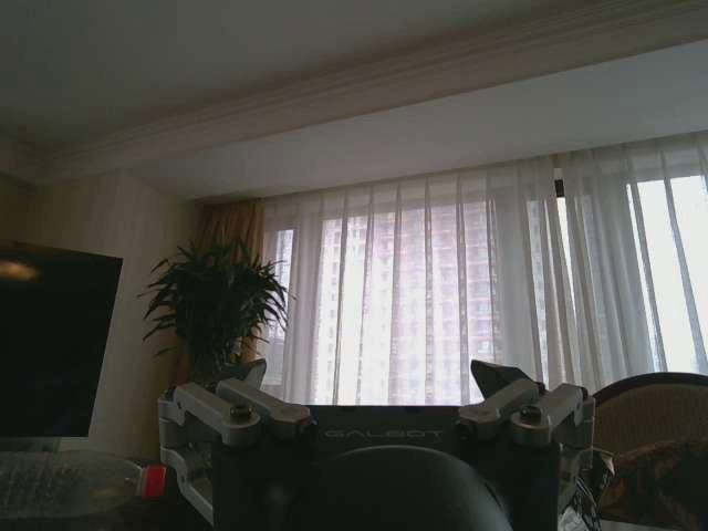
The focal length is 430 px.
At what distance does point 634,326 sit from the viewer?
83.19 inches

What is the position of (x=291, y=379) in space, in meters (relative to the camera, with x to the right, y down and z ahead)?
(-0.364, 0.708, 2.734)

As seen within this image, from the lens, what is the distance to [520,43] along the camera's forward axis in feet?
5.878

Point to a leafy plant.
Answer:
(215, 305)

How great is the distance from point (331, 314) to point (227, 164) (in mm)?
1108

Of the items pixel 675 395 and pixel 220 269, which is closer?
pixel 675 395

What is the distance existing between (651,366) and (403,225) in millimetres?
1491

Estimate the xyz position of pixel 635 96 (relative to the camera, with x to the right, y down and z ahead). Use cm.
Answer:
(122.3, -73.2, 183.3)

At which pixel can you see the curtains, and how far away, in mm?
(441, 289), 2518 mm

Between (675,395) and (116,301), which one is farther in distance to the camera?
(116,301)

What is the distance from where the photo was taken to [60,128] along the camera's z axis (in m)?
2.664

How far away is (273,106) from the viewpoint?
7.418 ft

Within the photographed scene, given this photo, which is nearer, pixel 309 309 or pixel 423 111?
pixel 423 111

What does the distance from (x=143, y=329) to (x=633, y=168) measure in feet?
9.856

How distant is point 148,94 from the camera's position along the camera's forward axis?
2316mm

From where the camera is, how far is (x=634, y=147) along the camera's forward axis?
235.4 cm

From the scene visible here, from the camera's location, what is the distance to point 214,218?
3166 millimetres

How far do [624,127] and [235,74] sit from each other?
1913 millimetres

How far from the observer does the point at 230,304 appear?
2151 millimetres
